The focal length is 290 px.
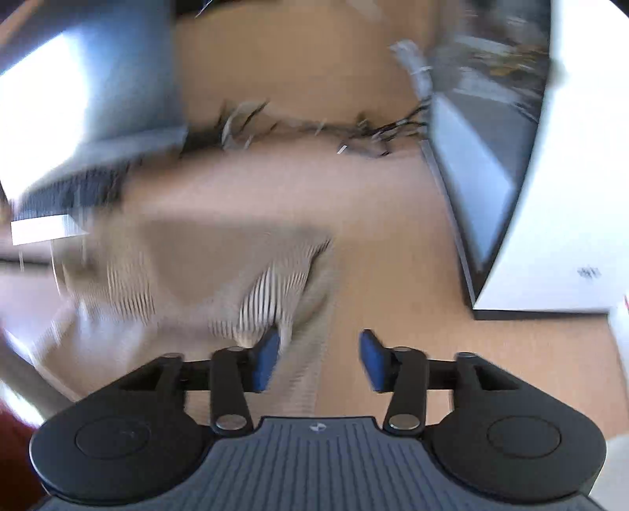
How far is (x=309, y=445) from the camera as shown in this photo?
5.0 cm

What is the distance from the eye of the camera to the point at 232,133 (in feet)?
1.629

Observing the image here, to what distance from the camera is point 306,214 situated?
37.4 cm

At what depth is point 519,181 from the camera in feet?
0.538

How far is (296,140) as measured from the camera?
1.724 ft

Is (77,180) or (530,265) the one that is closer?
(530,265)

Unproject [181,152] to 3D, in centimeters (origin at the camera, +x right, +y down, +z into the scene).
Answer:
(-28.3, -23.3, 53.0)

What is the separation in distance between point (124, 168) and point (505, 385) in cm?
64.1

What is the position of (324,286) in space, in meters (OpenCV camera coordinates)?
(0.005, 0.020, 0.284)

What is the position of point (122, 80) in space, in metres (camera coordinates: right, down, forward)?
(-0.290, -0.273, 0.299)

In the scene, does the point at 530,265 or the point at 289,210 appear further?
the point at 289,210

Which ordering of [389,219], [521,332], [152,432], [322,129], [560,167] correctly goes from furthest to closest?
[322,129]
[389,219]
[521,332]
[560,167]
[152,432]

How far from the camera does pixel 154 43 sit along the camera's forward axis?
262 mm

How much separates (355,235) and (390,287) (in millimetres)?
82

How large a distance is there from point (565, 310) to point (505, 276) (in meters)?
0.105

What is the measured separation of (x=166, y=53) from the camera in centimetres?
27.3

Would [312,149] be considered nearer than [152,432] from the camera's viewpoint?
No

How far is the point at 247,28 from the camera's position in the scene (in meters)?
0.400

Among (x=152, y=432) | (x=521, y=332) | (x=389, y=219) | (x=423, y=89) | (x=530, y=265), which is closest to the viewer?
(x=152, y=432)

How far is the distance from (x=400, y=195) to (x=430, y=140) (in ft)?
0.467

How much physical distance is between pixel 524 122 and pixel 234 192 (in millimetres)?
388

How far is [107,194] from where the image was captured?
417 mm
